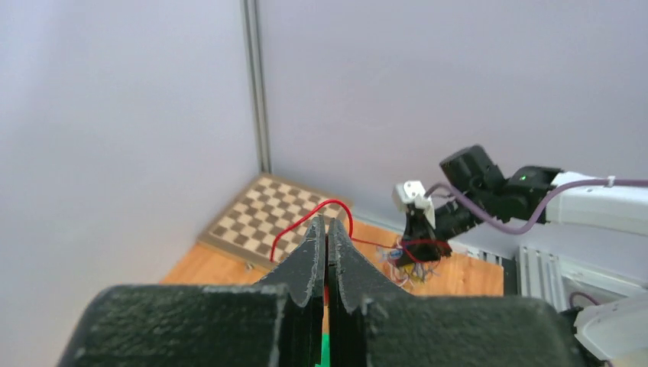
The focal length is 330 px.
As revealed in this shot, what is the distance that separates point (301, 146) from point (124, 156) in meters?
0.455

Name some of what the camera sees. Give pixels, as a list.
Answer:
- red cable [321, 205]

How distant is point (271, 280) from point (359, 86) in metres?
0.722

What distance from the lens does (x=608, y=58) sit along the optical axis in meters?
0.556

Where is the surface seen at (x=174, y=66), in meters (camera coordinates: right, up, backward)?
(-0.281, 0.217, -0.593)

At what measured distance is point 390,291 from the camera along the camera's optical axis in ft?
0.237

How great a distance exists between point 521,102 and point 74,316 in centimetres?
89.4

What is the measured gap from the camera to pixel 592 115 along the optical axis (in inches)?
24.08

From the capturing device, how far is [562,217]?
0.435m

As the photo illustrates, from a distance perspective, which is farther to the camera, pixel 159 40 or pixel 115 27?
pixel 159 40

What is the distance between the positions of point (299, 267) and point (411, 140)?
73.1 centimetres

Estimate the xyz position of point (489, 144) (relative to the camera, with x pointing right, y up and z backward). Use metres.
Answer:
(0.347, 0.093, -0.716)

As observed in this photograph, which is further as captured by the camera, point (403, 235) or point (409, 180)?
point (409, 180)

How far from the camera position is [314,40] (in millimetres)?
729

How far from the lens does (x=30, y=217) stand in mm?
441

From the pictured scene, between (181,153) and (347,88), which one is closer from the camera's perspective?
(181,153)

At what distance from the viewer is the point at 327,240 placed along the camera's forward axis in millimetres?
114

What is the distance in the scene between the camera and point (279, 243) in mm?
778
